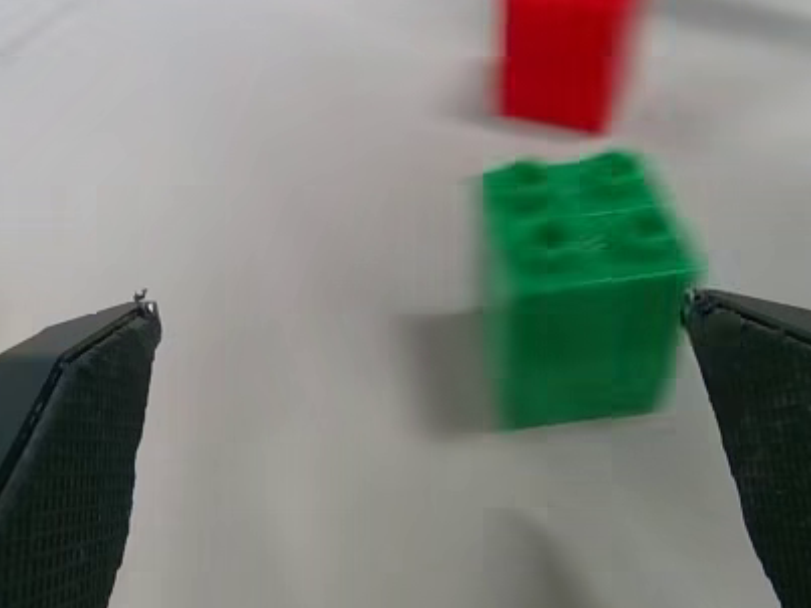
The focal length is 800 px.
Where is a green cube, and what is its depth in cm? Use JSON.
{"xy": [588, 260], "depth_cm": 13.0}
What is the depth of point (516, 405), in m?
0.144
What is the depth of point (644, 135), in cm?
21.6
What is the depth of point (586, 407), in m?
0.145
